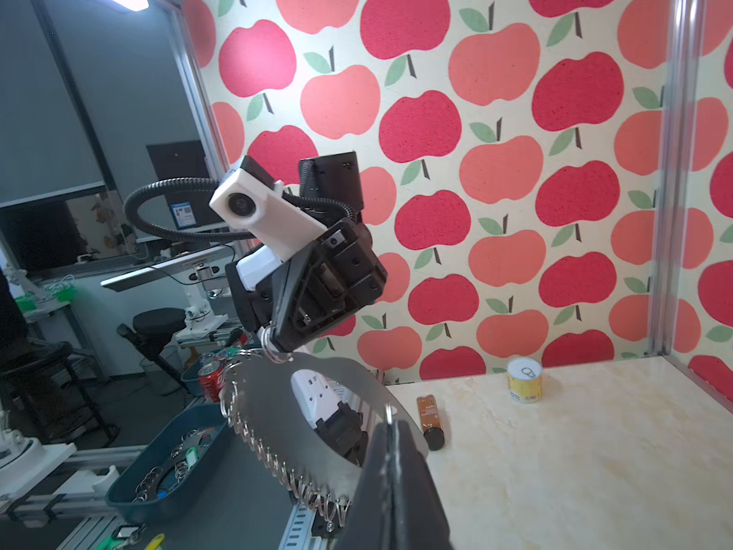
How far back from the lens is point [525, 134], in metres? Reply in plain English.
From the viewpoint of this photo, point [525, 134] is 0.655 m away.
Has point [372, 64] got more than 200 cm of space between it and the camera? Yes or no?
no
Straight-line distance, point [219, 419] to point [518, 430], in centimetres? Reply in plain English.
The estimated distance from point [518, 430] to point [219, 419] is 72.5 cm.
